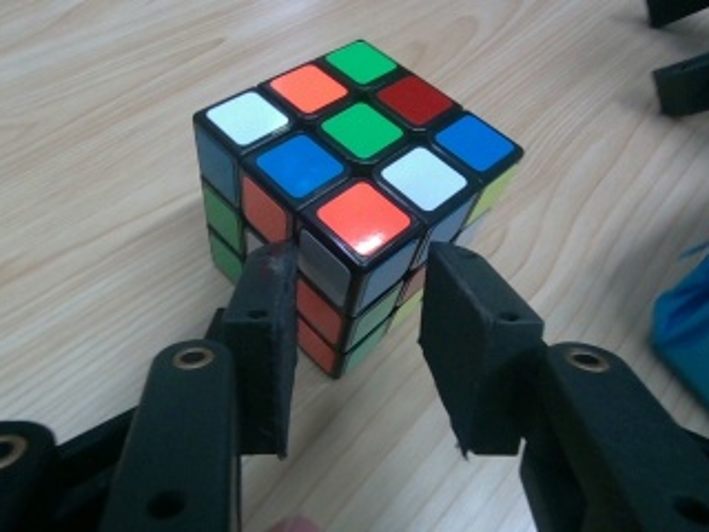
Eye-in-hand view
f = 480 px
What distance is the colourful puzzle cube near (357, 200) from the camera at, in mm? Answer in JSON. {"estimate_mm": 106}
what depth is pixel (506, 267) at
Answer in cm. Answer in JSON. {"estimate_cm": 16.8}
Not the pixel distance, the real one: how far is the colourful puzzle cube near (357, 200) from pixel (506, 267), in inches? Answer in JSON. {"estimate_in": 3.2}
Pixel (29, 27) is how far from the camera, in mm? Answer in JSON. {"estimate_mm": 205}
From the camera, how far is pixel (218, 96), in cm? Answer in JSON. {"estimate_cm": 19.6}
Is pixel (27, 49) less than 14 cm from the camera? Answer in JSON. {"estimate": false}
